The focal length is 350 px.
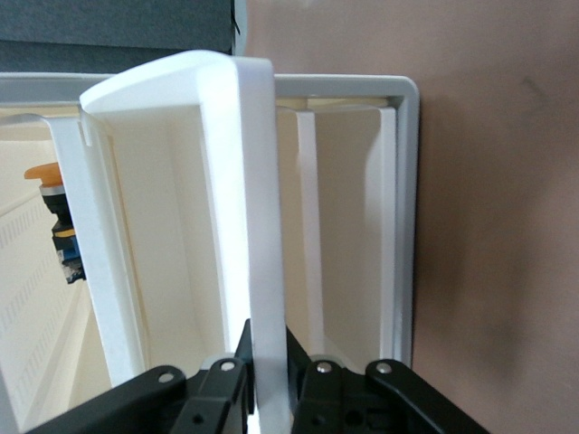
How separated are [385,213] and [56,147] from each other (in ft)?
0.714

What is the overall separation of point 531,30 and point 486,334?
7.01 inches

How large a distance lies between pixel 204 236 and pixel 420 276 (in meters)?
0.179

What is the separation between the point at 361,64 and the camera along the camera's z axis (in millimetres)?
305

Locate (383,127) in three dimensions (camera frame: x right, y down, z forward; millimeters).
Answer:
(66, -68, 254)

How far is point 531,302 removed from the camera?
19.6cm

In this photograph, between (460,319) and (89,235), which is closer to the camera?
(89,235)

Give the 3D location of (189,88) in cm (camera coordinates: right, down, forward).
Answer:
(-3.9, -5.0, 13.2)

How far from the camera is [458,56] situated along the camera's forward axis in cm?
21.7

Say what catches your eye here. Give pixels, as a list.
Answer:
- orange-capped button (62,201)

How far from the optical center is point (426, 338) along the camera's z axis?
0.279m

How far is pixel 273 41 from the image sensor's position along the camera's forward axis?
470 millimetres

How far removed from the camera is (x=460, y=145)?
0.737 ft

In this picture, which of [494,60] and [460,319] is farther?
[460,319]

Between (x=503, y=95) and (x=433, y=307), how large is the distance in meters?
0.155

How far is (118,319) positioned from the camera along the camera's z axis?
200 mm

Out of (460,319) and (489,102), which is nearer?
(489,102)

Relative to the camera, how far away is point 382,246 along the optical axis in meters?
0.283
